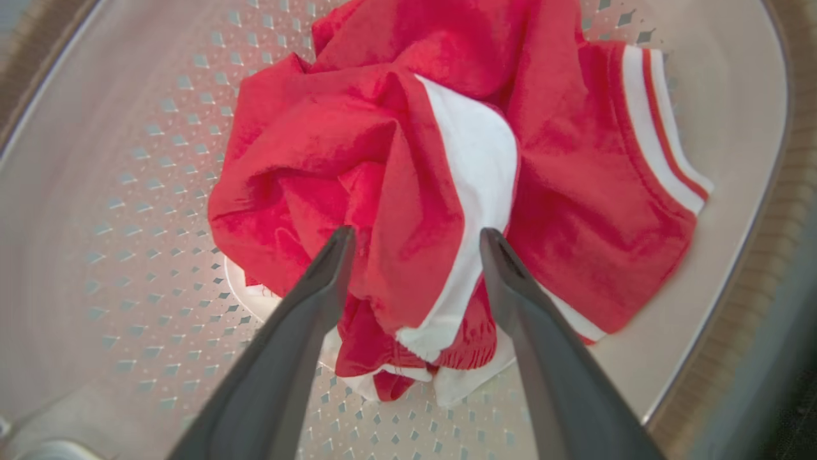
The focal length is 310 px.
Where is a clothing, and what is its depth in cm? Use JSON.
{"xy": [357, 147], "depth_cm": 12.2}
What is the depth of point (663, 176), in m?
0.135
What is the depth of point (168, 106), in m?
0.132
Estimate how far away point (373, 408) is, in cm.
20.2
